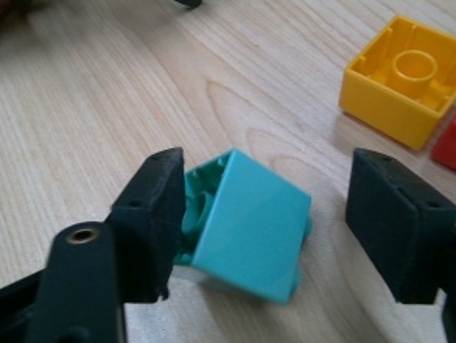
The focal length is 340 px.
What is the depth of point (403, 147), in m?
0.115
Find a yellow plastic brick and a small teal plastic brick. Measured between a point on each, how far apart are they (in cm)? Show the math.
Yellow plastic brick: pixel (410, 72), depth ~ 11.0 cm
Small teal plastic brick: pixel (245, 222), depth ~ 7.7 cm
Gap in the image plane ~ 7.0 cm
Depth gap = 11.0 - 7.7 = 3.3 cm
Straight-line distance = sqrt(gap in the image plane**2 + depth gap**2) = sqrt(7.0**2 + 3.3**2) = 7.7 cm
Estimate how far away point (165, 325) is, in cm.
9.9
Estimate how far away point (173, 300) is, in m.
0.102
